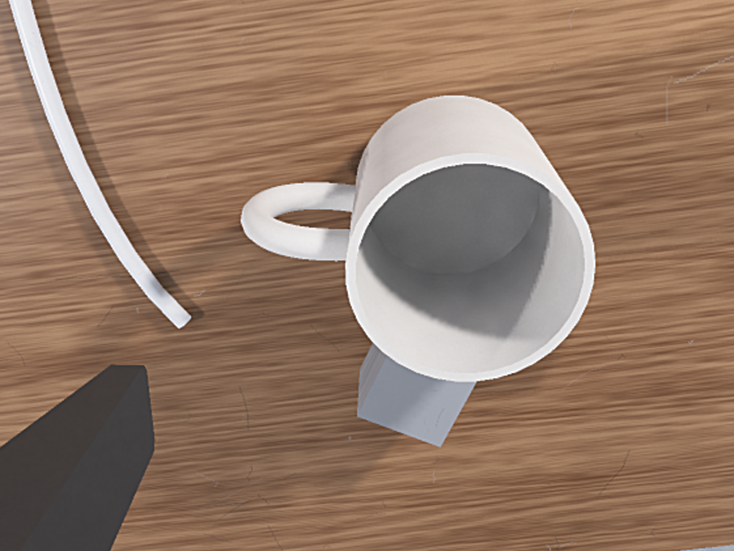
<question>Depth to point (717, 346), please.
(a) 340 millimetres (b) 693 millimetres</question>
<answer>a</answer>
<question>For this image, is the mug at (448, 241) less than 200 millimetres away from the camera?
(a) No (b) Yes</question>
<answer>a</answer>
<question>Could you tell me how far apart the cube at (408, 398) and the mug at (448, 241) really are?
(a) 89 millimetres (b) 45 millimetres (c) 126 millimetres (d) 63 millimetres</question>
<answer>d</answer>
<question>What's the straight distance from point (563, 373) over to point (717, 346)?
(a) 135 millimetres (b) 65 millimetres</question>
<answer>b</answer>
<question>How far is point (521, 407) away from point (24, 16)?
(a) 159 millimetres (b) 394 millimetres (c) 250 millimetres</question>
<answer>c</answer>
<question>Does point (563, 373) or point (24, 16) sit farther from the camera?
(a) point (563, 373) (b) point (24, 16)</question>
<answer>a</answer>
<question>How far away does the cube at (408, 398) sit from the point where this was shot?
(a) 540 millimetres (b) 312 millimetres (c) 180 millimetres</question>
<answer>b</answer>
<question>What is the depth value of point (708, 1)?
(a) 284 millimetres (b) 155 millimetres (c) 46 millimetres (d) 84 millimetres</question>
<answer>a</answer>
